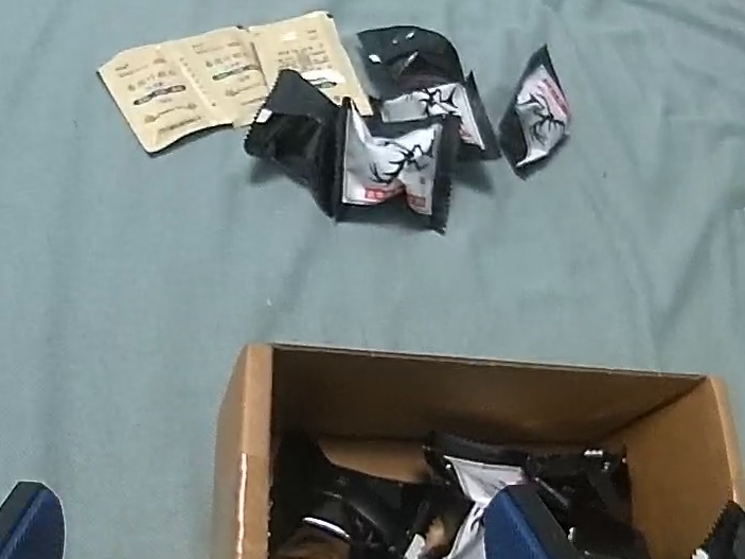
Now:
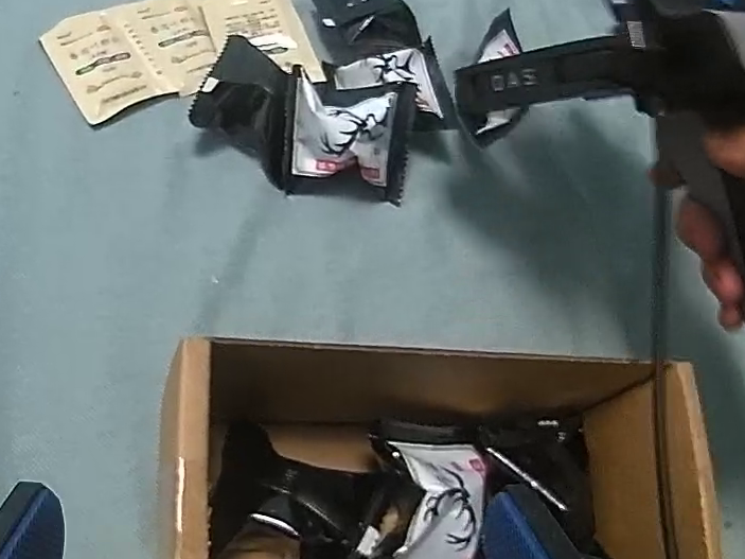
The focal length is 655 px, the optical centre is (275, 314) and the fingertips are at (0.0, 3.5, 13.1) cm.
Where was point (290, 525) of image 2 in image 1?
[342, 528]
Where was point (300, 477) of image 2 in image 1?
[352, 484]
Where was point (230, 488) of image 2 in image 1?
[284, 494]
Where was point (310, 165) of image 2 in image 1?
[359, 193]
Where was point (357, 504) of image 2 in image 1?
[405, 512]
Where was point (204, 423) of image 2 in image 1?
[266, 422]
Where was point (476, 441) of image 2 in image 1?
[523, 465]
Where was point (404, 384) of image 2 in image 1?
[454, 397]
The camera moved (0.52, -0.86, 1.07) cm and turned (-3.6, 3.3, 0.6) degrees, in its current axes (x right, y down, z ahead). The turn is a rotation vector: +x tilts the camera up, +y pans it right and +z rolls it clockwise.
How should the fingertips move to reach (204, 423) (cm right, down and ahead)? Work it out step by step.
In image 1: (266, 422)
Lens distortion: small
With the camera's turn undone = (266, 422) rotated by (3.6, -3.3, -0.6) degrees = (229, 381)
Parallax in y = 381 - 423 = -42 px
Pixels from centre = 381 - 314 = 67 px
Depth = (focal length * move down - pixels from centre * move ahead) / parallax = (655 * (-0.86) - 67 * 1.07) / (-42) = (-563.3 - 71.69) / (-42) = -634.99 / (-42) = 15.1 cm
Right of the camera = (x - centre x) * depth / focal length = (204 - 275) * 15.1 / 655 = -1.6 cm
Down from the camera = (y - centre y) * depth / focal length = (423 - 314) * 15.1 / 655 = 2.5 cm
From the fingertips = (right, down, depth) - fingertips = (-1.6, 2.5, 15.1) - (0.0, 3.5, 13.1) = (-1.6, -1.0, 2.0) cm
Between the fingers? no
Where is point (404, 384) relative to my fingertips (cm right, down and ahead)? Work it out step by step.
In image 1: (454, 397)
Lens distortion: small
With the camera's turn undone = (454, 397) rotated by (3.6, -3.3, -0.6) degrees = (414, 353)
Parallax in y = 353 - 384 = -31 px
Pixels from centre = 353 - 314 = 39 px
Depth = (focal length * move down - pixels from centre * move ahead) / parallax = (655 * (-0.86) - 39 * 1.07) / (-31) = (-563.3 - 41.73) / (-31) = -605.03 / (-31) = 19.5 cm
Right of the camera = (x - centre x) * depth / focal length = (404 - 275) * 19.5 / 655 = 3.8 cm
Down from the camera = (y - centre y) * depth / focal length = (384 - 314) * 19.5 / 655 = 2.1 cm
From the fingertips = (right, down, depth) - fingertips = (3.8, 2.1, 19.5) - (0.0, 3.5, 13.1) = (3.8, -1.4, 6.4) cm
Between the fingers? no
